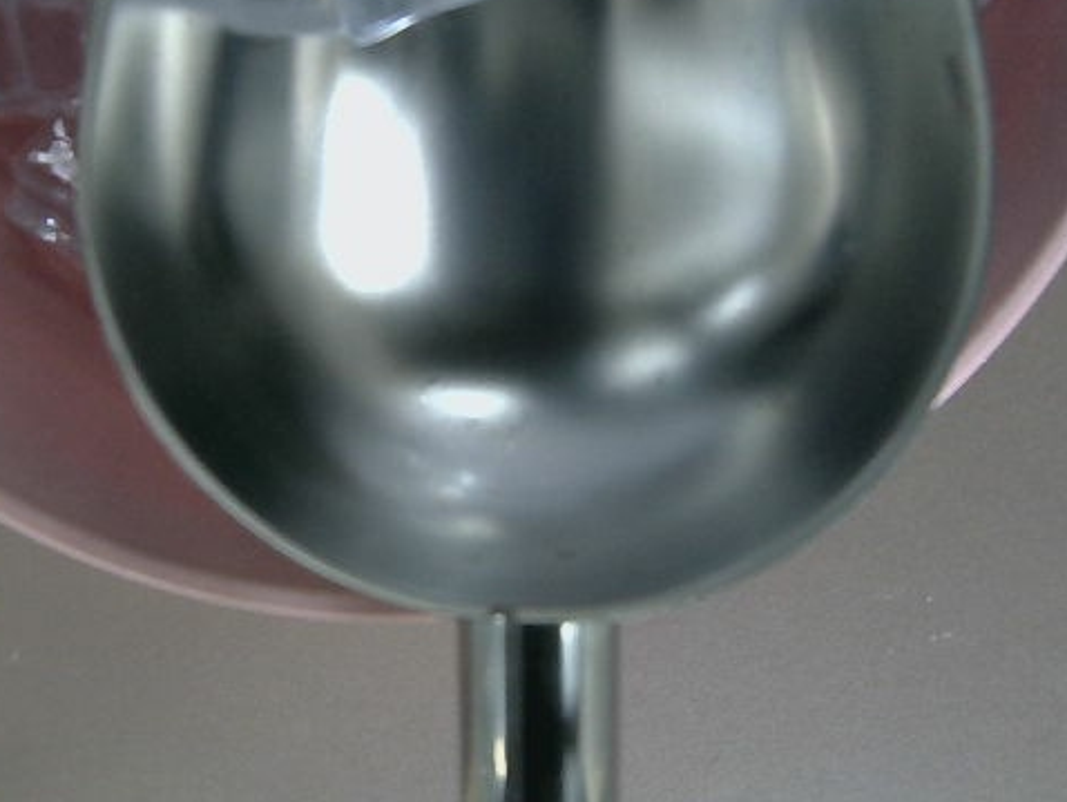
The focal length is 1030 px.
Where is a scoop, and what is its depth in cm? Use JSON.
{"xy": [534, 304], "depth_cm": 12.6}
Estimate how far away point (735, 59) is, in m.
0.128
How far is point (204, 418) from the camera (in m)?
0.119
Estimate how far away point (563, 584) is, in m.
0.112
